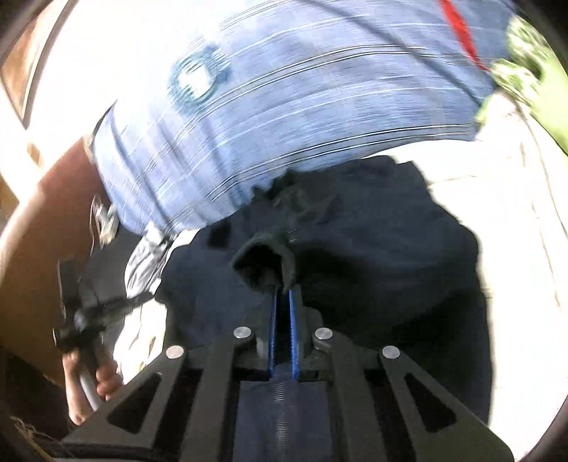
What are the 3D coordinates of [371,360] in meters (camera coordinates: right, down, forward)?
(0.033, 0.047, 0.065)

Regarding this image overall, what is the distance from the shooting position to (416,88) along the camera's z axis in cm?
25.5

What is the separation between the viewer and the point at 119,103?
0.405 metres

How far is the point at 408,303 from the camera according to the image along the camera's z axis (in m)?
0.180

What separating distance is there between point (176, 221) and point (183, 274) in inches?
9.58

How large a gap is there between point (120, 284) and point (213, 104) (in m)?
0.503

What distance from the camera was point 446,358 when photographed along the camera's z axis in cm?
12.8

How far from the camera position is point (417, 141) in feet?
0.989

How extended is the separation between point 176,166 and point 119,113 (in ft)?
0.923

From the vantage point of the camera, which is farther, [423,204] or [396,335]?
[423,204]

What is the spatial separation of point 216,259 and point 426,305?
315 mm

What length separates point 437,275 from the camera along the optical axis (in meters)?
0.177

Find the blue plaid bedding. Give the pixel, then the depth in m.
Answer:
(320, 107), 0.329 m

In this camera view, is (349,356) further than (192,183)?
No

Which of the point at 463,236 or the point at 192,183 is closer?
the point at 463,236

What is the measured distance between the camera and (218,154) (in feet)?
1.369

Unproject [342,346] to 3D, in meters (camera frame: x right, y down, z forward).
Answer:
(0.023, 0.042, 0.071)

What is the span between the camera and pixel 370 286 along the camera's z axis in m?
0.214
